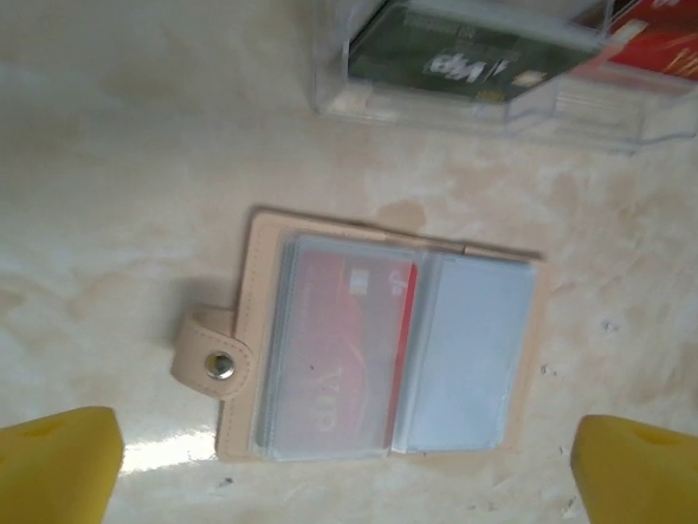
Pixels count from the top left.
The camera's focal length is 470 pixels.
In camera coordinates, pixel (x=180, y=353) has a depth of 164 millimetres.
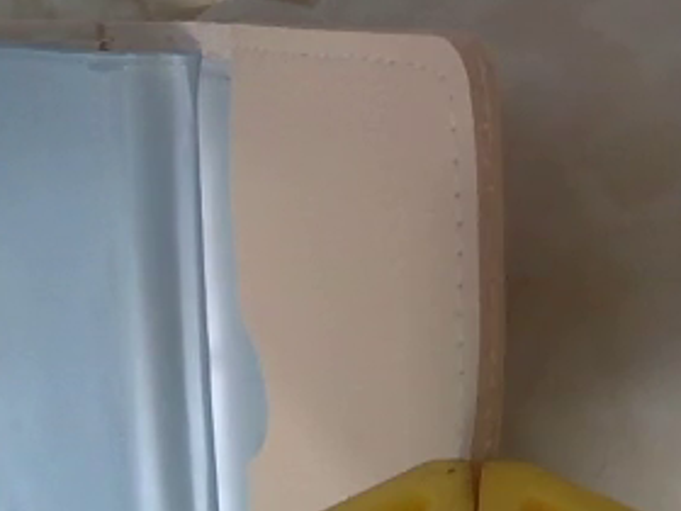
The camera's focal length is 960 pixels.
In camera coordinates, pixel (x=533, y=32) has a depth of 116 millimetres.
